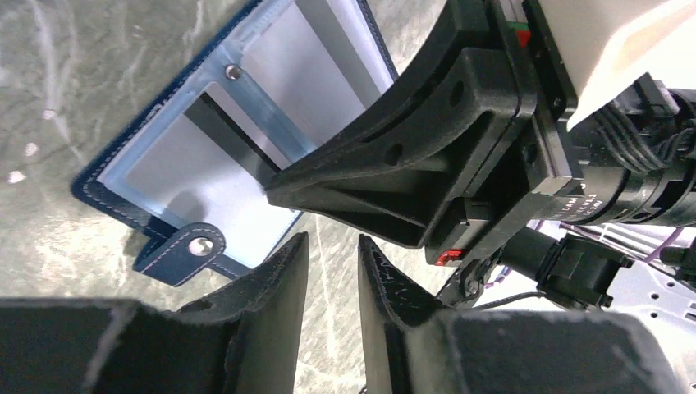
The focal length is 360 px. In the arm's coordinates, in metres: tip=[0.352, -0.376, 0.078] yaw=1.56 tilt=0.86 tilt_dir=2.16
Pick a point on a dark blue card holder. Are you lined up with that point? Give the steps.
Dark blue card holder: at (290, 71)
Going straight down, the gripper lands at: (282, 210)
Offset right in the picture ≈ 0.015 m
Offset up in the picture ≈ 0.063 m
Picture right, in the arm's axes = (cos(yaw), sin(yaw)) = (cos(1.56), sin(1.56)) = (0.011, 1.000)
Picture up, in the arm's axes = (-sin(yaw), cos(yaw)) = (-1.000, 0.011)
Move = offset right * picture right + offset up * picture up = 0.015 * (0.011, 1.000) + 0.063 * (-1.000, 0.011) = (-0.063, 0.016) m
New position = tip + move = (0.352, -0.376) + (-0.063, 0.016) = (0.289, -0.360) m
Length of the move = sqrt((-0.063)^2 + 0.016^2) = 0.065 m
Lined up (within 0.02 m)? 0.065 >= 0.02, so no
